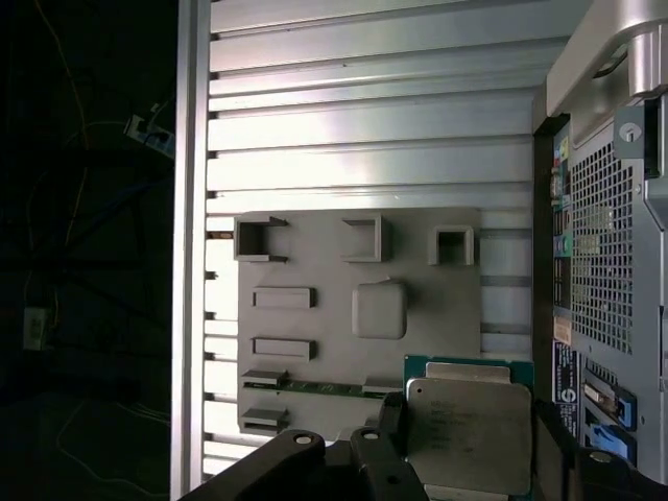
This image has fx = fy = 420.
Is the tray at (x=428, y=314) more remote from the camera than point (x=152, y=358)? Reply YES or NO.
NO
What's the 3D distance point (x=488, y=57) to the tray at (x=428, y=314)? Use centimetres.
Roughly 22.4 cm.
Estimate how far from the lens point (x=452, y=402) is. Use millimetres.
Around 155 mm.
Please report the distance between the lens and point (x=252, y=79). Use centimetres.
Roughly 40.1 cm from the viewpoint.
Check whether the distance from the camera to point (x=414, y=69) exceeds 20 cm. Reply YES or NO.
YES
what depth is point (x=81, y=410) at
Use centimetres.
Around 139.0 cm.
